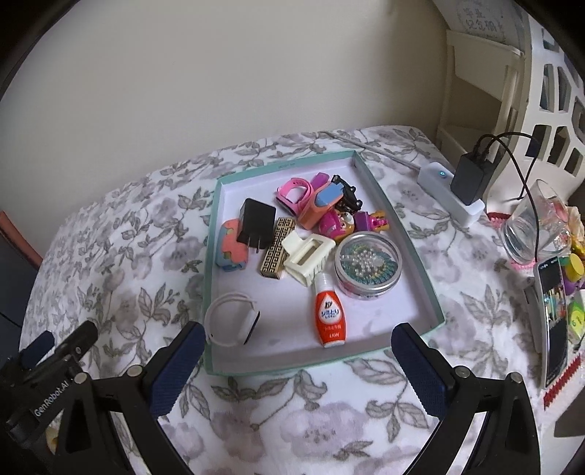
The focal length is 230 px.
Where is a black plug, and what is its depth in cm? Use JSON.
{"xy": [255, 220], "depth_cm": 25.6}
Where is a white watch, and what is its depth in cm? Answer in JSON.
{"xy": [230, 321], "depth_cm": 19.8}
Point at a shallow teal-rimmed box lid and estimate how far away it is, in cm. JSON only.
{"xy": [431, 294], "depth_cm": 18.8}
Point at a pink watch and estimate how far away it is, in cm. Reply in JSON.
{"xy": [294, 192], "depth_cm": 32.3}
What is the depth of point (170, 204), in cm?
36.9
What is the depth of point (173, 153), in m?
0.461
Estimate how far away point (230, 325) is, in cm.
19.6
